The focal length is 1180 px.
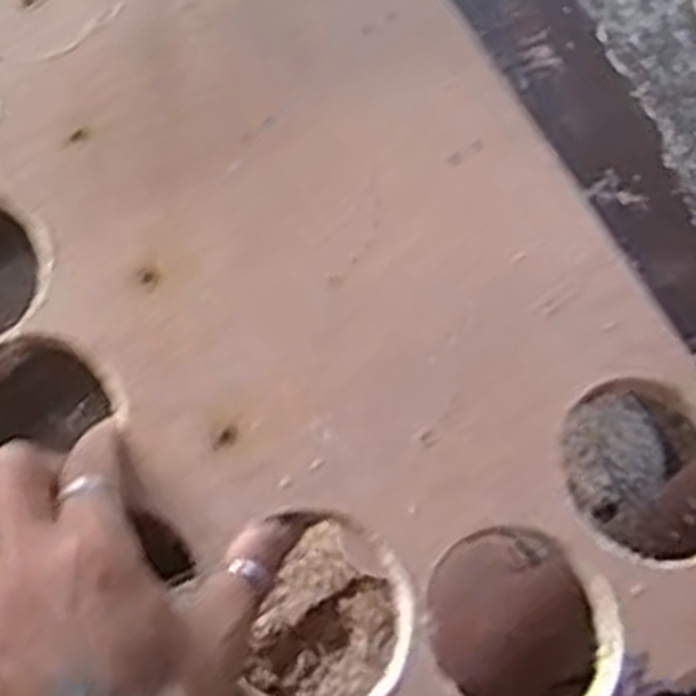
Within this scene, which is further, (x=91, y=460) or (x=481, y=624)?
(x=481, y=624)

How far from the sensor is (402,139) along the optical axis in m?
0.49

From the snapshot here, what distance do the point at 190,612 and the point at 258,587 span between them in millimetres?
28

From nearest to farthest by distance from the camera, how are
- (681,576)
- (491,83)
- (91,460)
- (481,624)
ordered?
1. (91,460)
2. (681,576)
3. (491,83)
4. (481,624)

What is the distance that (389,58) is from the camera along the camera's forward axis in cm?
50.6

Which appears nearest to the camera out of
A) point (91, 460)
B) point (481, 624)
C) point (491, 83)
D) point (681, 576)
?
point (91, 460)

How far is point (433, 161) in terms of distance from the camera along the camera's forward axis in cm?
49.2

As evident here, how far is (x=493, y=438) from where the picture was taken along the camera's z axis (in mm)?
458

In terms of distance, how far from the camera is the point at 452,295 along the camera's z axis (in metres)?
0.47

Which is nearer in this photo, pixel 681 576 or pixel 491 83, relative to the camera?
pixel 681 576

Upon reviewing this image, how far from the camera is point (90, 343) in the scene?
1.462 ft

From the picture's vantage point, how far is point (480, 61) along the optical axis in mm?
512

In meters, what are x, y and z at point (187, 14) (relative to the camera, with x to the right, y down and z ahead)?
(-0.068, -0.143, 0.490)

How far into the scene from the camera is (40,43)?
1.562ft

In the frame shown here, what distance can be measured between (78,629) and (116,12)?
25.4cm

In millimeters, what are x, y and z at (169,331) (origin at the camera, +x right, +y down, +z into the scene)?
(-68, -6, 450)

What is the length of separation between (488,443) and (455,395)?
0.81 inches

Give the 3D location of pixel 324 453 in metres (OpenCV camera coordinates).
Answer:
(-0.009, 0.037, 0.443)

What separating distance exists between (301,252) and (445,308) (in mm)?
60

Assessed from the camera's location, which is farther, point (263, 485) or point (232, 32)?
point (232, 32)

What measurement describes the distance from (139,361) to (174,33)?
14.4cm

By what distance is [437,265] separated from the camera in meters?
0.48

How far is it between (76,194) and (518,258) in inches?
6.99
